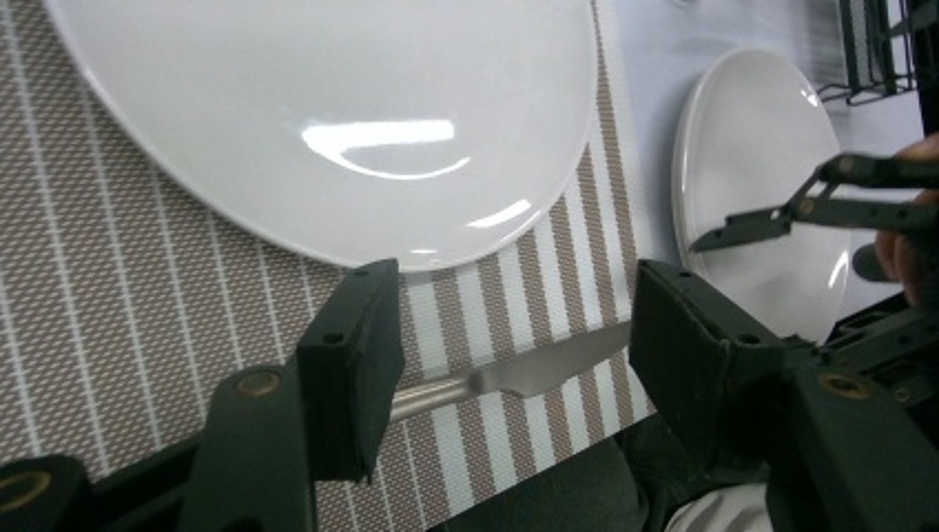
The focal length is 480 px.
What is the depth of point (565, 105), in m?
0.221
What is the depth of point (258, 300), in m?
0.159
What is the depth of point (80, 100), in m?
0.137
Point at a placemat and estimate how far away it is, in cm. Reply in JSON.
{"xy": [153, 302], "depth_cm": 14.3}
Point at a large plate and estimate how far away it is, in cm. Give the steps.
Position in the image: (370, 125)
Edges: (131, 135), (585, 135)
Apparent size = 585 − 131 = 454 px
True size ≈ 17.2 cm
Depth = focal length × true size ÷ apparent size = 480 × 17.2 ÷ 454 = 18.2 cm
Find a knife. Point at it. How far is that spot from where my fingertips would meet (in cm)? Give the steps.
Where the fingertips would meet: pixel (510, 298), depth ≈ 11.4 cm
Knife: pixel (530, 373), depth ≈ 21.8 cm
Ahead = object depth − fingertip depth = 21.8 − 11.4 = 10.4 cm
Right of the fingertips ≈ 1.8 cm
Down from the fingertips ≈ 4.1 cm
Total distance = √(ahead² + right² + down²) = √(10.4² + 1.8² + 4.1²) = 11.3 cm
